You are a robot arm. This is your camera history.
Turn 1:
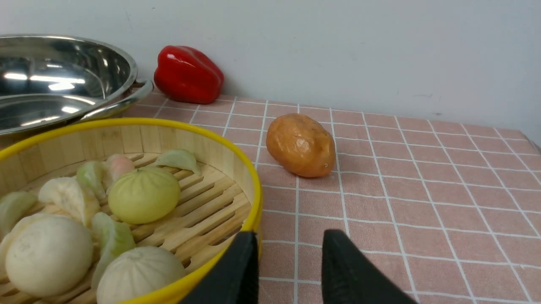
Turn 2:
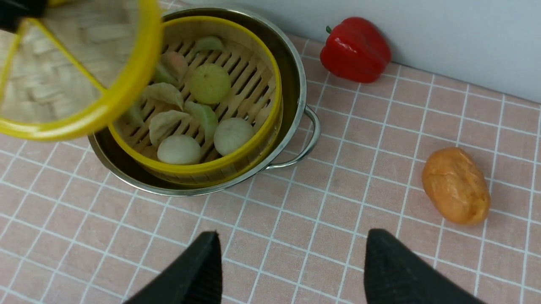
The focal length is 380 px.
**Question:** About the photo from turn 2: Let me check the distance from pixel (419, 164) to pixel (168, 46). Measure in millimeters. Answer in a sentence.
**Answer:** That's roughly 372 mm.

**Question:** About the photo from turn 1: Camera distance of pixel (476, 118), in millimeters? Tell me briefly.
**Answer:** Maybe 586 mm.

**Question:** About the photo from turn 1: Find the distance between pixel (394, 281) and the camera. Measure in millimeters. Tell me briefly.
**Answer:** Roughly 319 mm from the viewpoint.

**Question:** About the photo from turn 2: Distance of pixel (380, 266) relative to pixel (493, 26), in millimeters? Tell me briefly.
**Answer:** Best guess: 460 mm.

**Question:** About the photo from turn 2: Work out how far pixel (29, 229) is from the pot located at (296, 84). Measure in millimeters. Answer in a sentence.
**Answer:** I get 400 mm.

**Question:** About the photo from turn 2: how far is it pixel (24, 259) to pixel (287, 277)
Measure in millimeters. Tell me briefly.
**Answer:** Approximately 338 mm.

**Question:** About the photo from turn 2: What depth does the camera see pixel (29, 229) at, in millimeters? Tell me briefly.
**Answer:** Roughly 509 mm.

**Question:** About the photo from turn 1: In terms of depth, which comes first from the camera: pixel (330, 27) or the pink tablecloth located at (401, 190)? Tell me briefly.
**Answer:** the pink tablecloth located at (401, 190)

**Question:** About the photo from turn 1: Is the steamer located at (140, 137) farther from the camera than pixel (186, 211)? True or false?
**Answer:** True.

